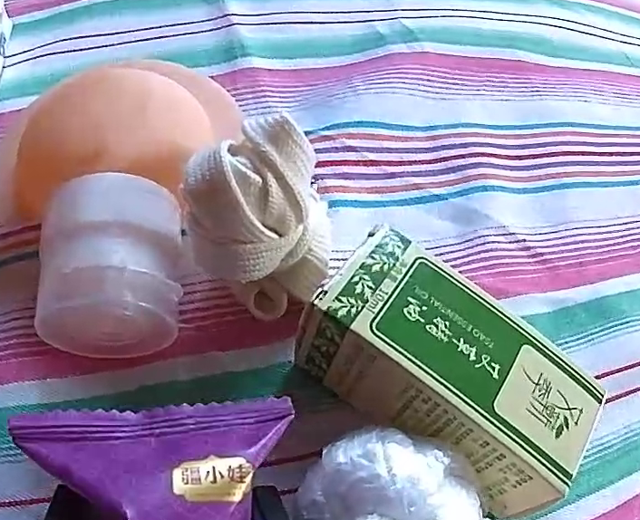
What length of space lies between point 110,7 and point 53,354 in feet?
0.543

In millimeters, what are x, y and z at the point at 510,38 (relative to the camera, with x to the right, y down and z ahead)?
(100, -110, 251)

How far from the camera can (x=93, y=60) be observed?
0.198 metres

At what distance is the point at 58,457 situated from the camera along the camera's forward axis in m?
0.088

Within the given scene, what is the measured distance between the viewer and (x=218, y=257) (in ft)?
0.403

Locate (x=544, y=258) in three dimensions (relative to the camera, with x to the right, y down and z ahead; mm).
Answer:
(77, -3, 178)

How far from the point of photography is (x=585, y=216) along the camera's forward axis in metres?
0.194

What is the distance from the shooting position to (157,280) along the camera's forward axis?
0.118m

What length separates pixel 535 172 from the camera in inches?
7.93

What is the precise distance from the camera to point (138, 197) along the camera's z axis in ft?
0.404

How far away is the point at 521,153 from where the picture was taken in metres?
0.206

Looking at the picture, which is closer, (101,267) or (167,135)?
(101,267)

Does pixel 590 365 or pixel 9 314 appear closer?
pixel 9 314

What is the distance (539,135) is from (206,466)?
0.188m

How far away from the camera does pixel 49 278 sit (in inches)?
4.56

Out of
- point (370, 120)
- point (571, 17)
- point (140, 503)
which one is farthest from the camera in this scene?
point (571, 17)

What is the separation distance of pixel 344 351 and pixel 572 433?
0.184 feet

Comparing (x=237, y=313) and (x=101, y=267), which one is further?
(x=237, y=313)

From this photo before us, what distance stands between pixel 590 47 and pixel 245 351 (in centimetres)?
26.0

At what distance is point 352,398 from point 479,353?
0.034 meters

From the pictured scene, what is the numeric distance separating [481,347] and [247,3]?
0.604 ft

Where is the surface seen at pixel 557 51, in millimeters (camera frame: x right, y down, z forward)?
(128, -109, 256)

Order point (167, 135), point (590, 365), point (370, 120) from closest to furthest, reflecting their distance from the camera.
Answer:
point (167, 135)
point (590, 365)
point (370, 120)
